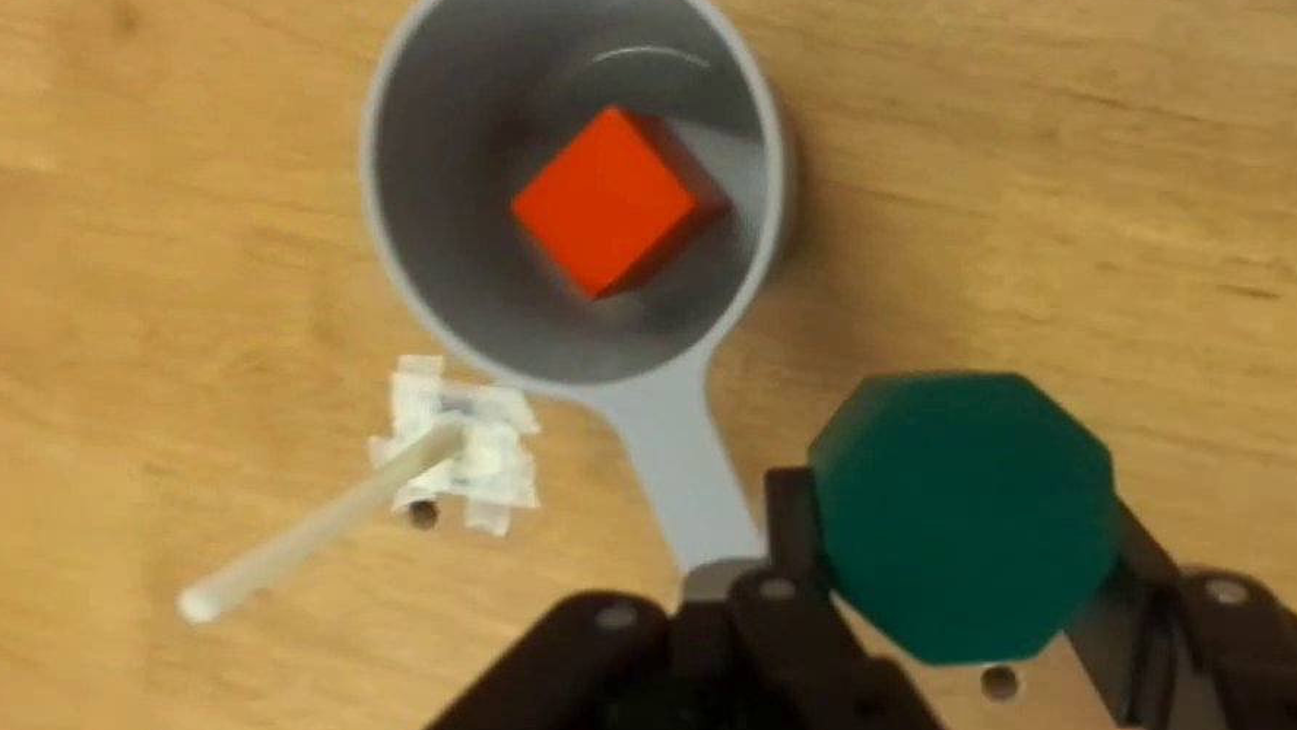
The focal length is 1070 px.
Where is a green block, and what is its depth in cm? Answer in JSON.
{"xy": [958, 469], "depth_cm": 14.7}
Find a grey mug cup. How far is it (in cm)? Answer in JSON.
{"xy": [563, 28], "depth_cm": 23.9}
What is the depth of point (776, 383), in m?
0.266
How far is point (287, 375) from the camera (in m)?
0.296
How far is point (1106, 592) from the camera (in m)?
0.144
